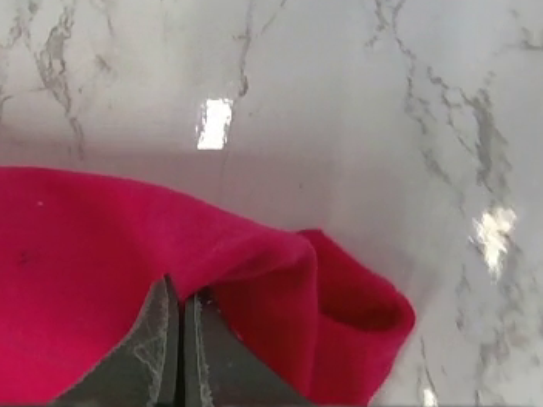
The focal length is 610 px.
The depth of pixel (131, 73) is 21 cm.
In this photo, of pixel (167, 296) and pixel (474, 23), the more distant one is pixel (474, 23).
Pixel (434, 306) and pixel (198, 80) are 11 cm apart.
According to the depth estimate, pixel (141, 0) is 20 cm from the camera.
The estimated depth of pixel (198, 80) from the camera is 20 cm.
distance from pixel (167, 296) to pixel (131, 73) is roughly 11 cm
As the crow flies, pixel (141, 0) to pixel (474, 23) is 11 cm.
